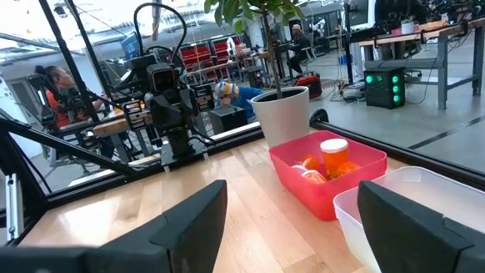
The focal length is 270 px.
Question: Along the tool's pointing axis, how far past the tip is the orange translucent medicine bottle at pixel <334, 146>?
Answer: 34.2 cm

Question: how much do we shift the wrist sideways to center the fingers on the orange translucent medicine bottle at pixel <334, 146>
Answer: right by 10.8 cm

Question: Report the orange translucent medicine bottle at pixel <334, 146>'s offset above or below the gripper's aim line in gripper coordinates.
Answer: down by 10.0 cm

